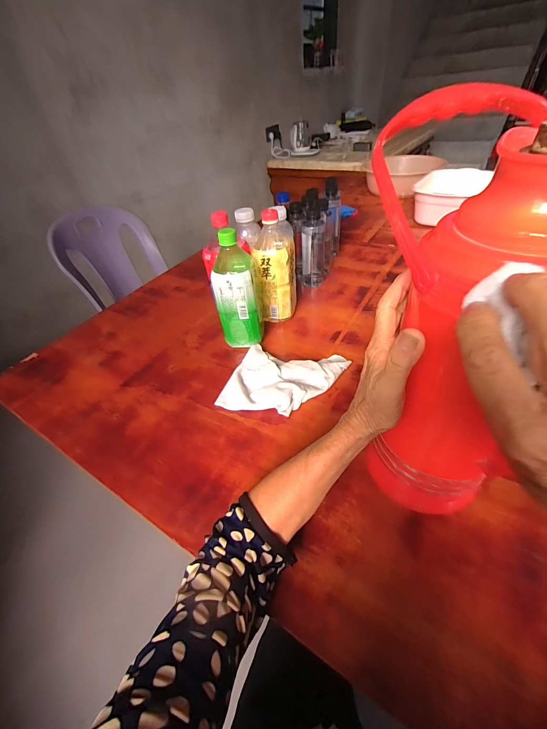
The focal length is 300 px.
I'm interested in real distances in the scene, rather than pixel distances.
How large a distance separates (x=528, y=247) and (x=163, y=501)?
45.5 centimetres

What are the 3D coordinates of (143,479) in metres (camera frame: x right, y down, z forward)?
(-0.187, 0.166, 0.426)

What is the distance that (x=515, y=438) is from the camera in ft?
0.455

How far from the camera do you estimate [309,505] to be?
0.292 meters

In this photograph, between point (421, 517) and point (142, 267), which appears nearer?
point (421, 517)

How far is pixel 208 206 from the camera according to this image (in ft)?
6.974

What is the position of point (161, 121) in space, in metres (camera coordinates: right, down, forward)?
(-0.640, -1.393, 1.701)

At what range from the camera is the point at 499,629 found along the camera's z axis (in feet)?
0.911

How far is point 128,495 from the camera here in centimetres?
41.3

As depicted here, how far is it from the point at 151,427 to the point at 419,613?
423 millimetres

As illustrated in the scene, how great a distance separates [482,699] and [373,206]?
1361mm

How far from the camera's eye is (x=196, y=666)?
207 millimetres

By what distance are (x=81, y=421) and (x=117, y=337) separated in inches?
9.45

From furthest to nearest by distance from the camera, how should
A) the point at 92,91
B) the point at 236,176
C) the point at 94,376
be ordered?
the point at 236,176 → the point at 92,91 → the point at 94,376

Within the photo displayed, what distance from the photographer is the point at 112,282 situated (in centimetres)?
112.1

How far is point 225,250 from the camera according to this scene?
505mm

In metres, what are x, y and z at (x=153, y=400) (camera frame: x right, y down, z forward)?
(-0.217, 0.064, 0.536)

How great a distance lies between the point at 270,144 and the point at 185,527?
272.1 centimetres

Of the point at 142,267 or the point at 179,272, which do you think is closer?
the point at 179,272

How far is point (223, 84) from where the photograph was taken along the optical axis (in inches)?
74.03

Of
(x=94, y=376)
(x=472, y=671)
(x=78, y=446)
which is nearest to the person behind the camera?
(x=472, y=671)

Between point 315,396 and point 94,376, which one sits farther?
point 94,376

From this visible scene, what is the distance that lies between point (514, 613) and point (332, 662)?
0.591ft
